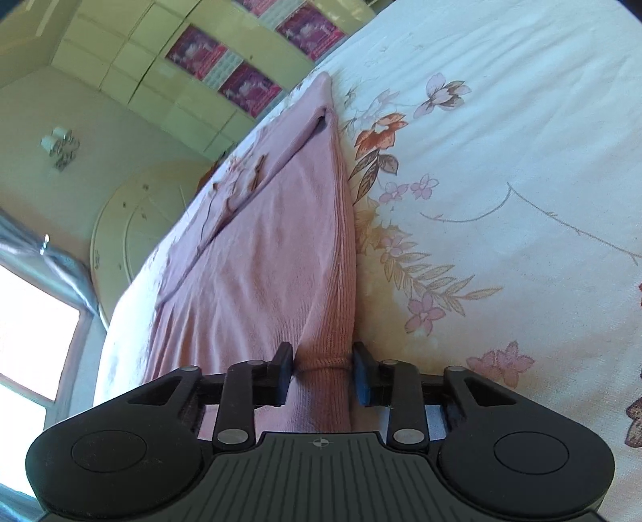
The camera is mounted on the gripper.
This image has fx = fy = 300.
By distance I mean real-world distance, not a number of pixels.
Question: What distance separates pixel (341, 166) from pixel (398, 267)? Tell me briefly.
Answer: Around 13.1 centimetres, point to point.

Question: Between pixel (160, 480) and pixel (339, 140), how far is it? Tell me briefly.
Answer: approx 31.5 centimetres

Question: Figure out whether pixel (339, 140) or pixel (160, 480) is nearer the camera. Answer in a sentence.
Answer: Pixel (160, 480) is closest.

